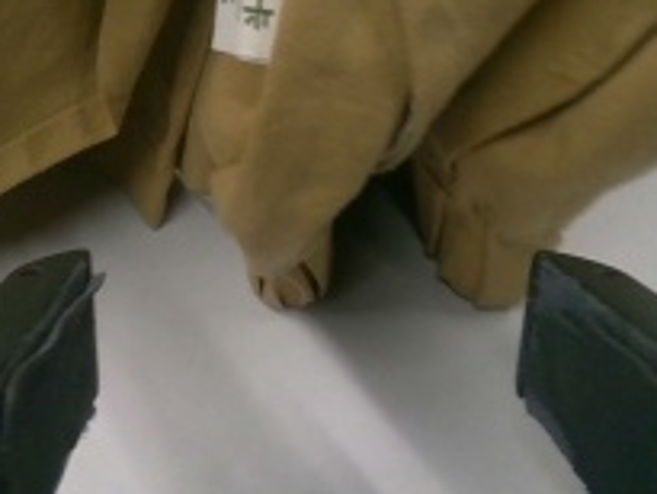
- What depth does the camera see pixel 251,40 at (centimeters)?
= 9.6
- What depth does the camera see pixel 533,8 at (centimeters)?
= 11.0
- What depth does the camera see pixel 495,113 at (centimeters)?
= 12.1
